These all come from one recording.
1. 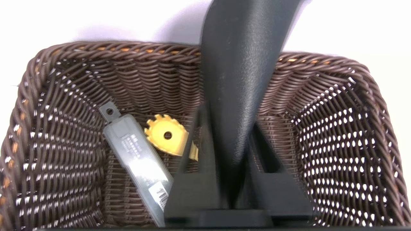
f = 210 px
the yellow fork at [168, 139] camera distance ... 24.4 centimetres
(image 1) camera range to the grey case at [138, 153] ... 22.2 centimetres
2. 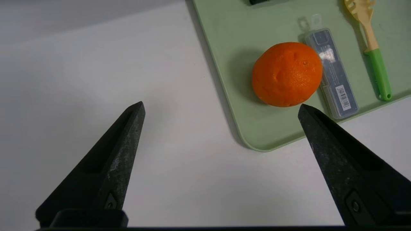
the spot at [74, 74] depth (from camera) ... 24.8 centimetres
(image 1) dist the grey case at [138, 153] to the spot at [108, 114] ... 5.7 centimetres
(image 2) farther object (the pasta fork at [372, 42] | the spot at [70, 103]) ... the pasta fork at [372, 42]
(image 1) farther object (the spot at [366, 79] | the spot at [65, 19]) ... the spot at [366, 79]
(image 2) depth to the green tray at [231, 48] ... 27.6 centimetres
